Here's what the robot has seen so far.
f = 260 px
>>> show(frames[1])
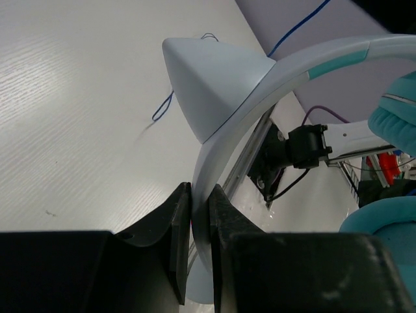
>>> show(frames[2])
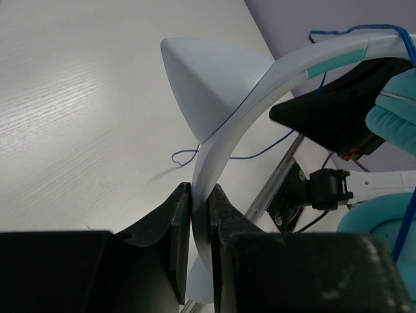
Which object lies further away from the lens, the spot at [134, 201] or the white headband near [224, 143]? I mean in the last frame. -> The spot at [134, 201]
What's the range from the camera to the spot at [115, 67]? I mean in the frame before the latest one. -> 38.0 cm
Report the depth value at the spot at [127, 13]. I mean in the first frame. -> 41.4 cm
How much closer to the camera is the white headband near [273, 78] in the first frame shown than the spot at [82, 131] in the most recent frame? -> 24.7 cm
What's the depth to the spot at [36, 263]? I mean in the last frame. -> 3.2 cm
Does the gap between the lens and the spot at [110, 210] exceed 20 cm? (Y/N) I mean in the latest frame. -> Y
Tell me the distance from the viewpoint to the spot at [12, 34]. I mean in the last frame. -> 31.4 cm
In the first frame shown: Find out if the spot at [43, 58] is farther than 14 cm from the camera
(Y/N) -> Y
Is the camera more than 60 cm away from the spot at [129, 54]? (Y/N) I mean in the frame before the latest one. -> N
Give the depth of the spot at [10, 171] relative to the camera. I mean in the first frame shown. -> 26.6 cm
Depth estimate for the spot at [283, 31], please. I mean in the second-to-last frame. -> 69.1 cm
